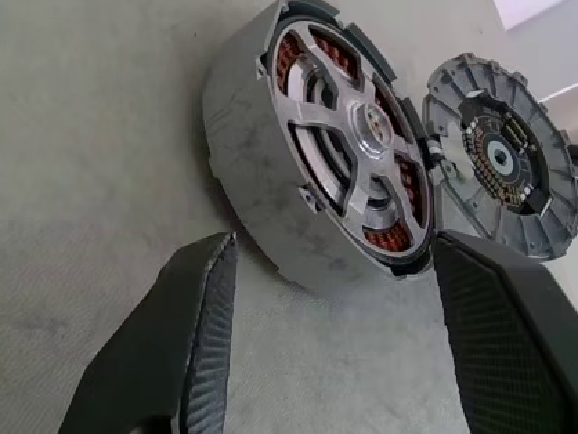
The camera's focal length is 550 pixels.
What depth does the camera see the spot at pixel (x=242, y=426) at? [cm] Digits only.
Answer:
12.3
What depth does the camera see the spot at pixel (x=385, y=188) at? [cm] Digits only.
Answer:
16.6
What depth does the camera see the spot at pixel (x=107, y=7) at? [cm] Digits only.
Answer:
13.5
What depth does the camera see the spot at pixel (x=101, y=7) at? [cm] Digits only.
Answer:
13.4
